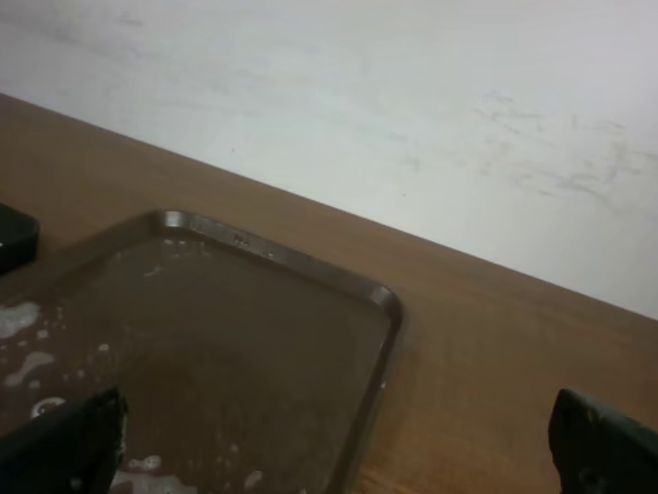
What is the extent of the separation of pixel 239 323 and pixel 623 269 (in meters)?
0.501

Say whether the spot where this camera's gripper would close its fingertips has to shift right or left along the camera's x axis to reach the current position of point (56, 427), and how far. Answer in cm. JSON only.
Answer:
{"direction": "left", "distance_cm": 4.6}

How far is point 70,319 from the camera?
0.343 metres

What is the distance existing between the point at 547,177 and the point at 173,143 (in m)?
0.552

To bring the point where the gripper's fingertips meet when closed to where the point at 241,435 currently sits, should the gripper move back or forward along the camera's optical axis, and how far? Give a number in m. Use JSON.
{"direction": "forward", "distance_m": 0.192}

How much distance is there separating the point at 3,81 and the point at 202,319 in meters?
0.688

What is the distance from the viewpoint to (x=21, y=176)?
52.6 cm

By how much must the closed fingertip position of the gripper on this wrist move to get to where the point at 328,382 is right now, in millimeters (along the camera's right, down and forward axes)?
(-2, 71, 253)

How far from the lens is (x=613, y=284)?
1.915ft

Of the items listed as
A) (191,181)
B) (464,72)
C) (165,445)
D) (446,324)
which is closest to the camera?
(165,445)

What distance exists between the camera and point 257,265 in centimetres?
47.2

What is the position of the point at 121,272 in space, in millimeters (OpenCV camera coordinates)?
(-189, 23, 407)

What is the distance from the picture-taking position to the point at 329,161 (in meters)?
0.643

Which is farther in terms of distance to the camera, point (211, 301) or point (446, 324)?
point (446, 324)

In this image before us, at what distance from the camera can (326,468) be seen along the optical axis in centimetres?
28.1

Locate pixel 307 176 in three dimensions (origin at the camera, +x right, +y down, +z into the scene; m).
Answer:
(-0.031, -0.105, 0.661)

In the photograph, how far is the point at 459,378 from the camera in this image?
15.28 inches

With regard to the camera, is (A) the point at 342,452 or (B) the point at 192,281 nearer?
(A) the point at 342,452

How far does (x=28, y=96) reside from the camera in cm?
76.0

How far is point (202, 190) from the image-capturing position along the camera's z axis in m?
0.608

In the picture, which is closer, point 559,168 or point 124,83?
point 559,168

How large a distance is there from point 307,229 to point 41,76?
543mm

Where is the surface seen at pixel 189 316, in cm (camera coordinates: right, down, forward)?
(-11.7, 5.8, 37.8)

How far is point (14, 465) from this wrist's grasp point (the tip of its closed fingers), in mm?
56

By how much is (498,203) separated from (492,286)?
11.5cm

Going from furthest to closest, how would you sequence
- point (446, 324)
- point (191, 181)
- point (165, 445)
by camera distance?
point (191, 181), point (446, 324), point (165, 445)

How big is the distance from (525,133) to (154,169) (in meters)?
0.502
